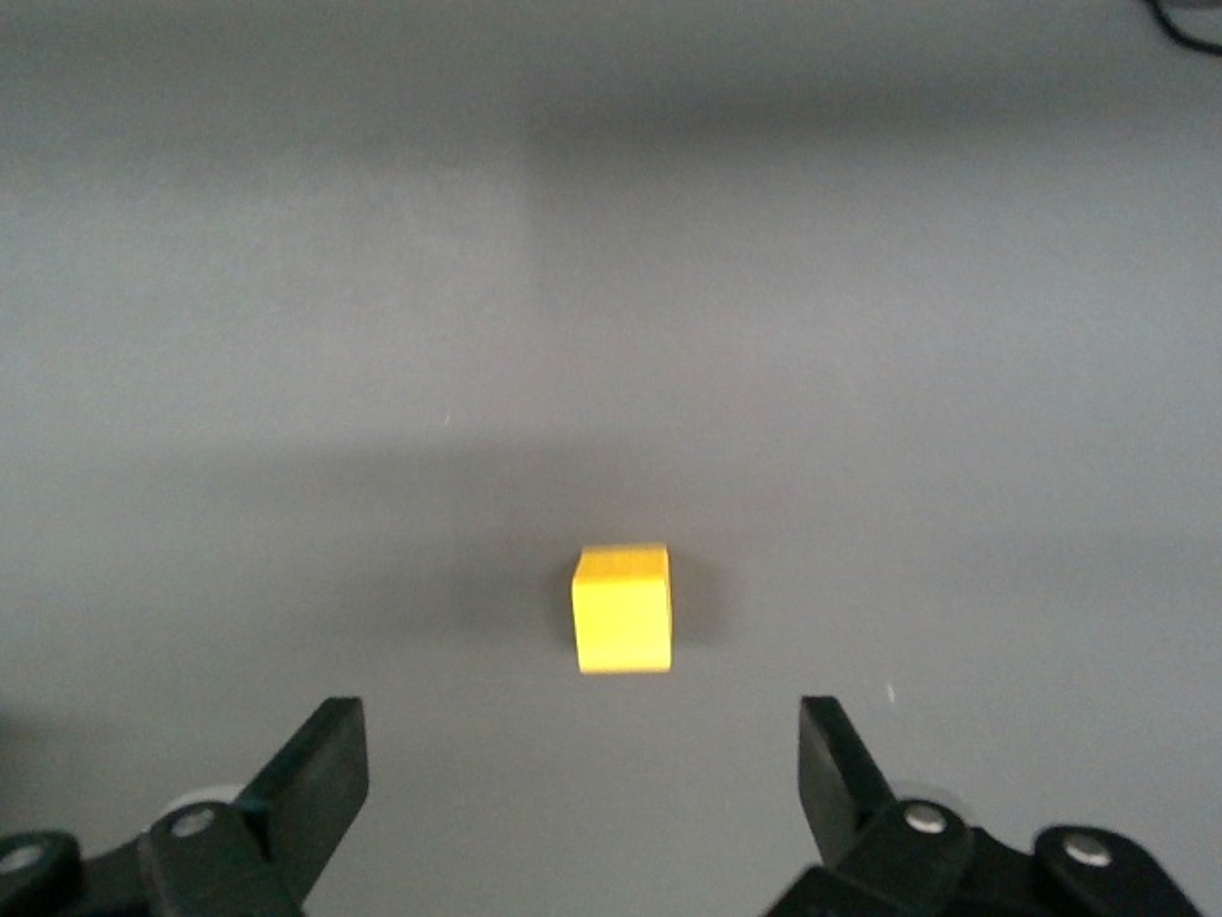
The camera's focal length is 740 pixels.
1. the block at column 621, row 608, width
5.3 cm
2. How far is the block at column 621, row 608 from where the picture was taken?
38.6 cm
